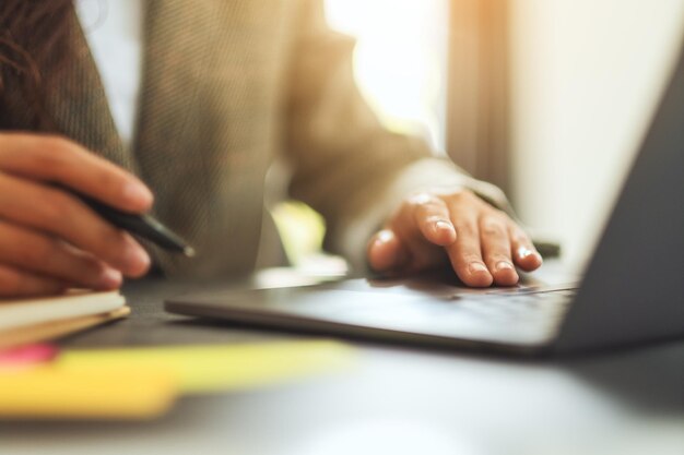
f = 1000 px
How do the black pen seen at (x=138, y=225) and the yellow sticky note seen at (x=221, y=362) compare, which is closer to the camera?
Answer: The yellow sticky note
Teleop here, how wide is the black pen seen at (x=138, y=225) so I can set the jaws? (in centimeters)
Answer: 1.1 cm
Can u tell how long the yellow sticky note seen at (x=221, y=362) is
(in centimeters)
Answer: 10.7 cm
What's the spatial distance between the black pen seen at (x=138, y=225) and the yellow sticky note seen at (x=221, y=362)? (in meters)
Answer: 0.152 m
